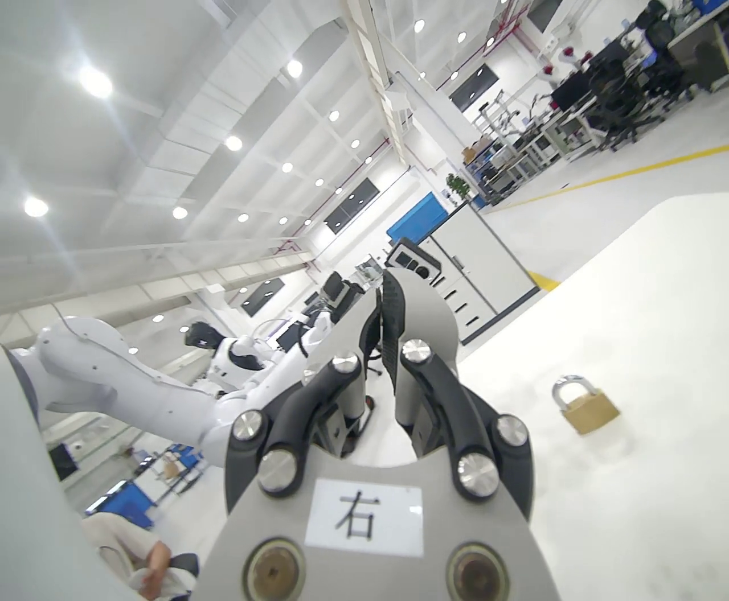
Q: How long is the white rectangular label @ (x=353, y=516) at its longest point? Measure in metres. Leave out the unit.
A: 0.022
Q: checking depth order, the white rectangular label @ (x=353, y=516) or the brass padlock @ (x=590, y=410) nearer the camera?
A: white rectangular label
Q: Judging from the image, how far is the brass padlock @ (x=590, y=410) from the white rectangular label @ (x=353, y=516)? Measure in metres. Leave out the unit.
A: 0.302
